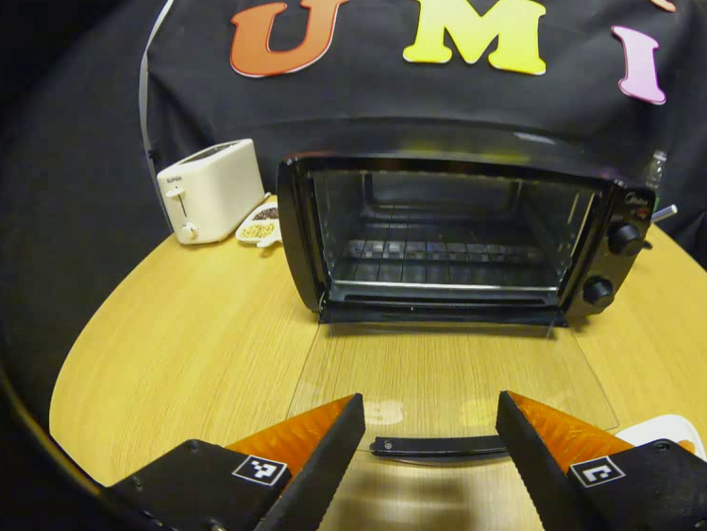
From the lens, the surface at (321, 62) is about 54.0cm away.
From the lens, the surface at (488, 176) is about 19.4cm away.
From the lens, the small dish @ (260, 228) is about 48.1cm away.
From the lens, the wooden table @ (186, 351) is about 28.4cm away.
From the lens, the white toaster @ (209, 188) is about 43.0cm away.
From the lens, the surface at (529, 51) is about 44.3cm away.
